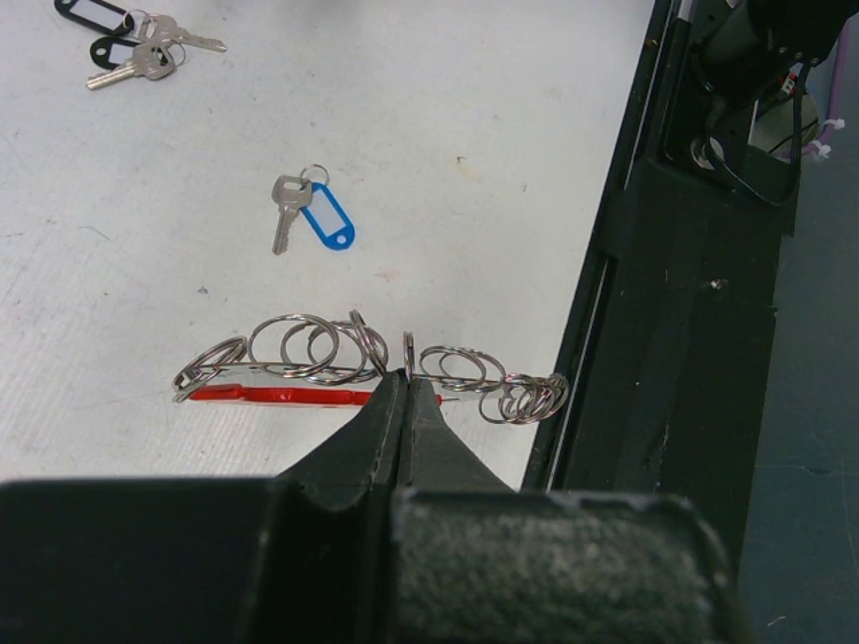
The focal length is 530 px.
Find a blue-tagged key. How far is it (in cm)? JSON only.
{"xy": [336, 231], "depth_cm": 33.4}
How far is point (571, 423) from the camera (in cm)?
34.4
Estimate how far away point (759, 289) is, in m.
0.39
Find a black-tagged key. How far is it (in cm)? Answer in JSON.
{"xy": [117, 26], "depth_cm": 33.0}
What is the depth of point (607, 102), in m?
0.40
